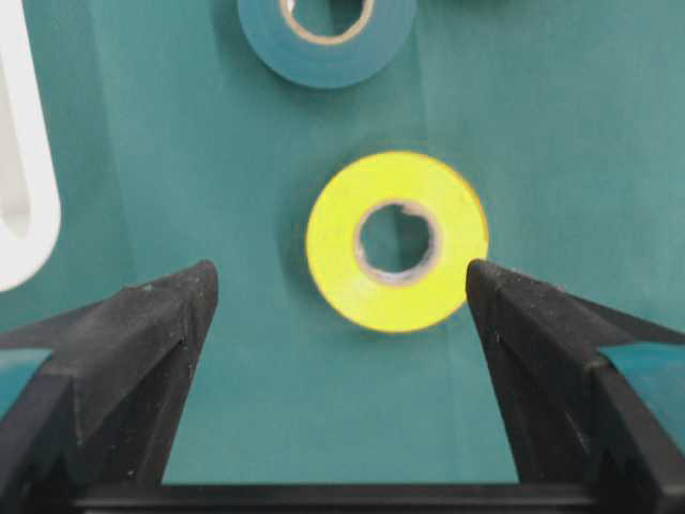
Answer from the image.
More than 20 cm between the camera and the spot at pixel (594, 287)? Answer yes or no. Yes
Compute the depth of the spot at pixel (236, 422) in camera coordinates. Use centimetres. 30.8 cm
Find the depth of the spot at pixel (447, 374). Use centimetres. 30.5 cm
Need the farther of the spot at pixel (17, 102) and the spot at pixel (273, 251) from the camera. The spot at pixel (273, 251)
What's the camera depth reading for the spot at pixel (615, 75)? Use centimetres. 28.8 cm
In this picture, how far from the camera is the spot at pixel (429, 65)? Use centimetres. 28.8 cm
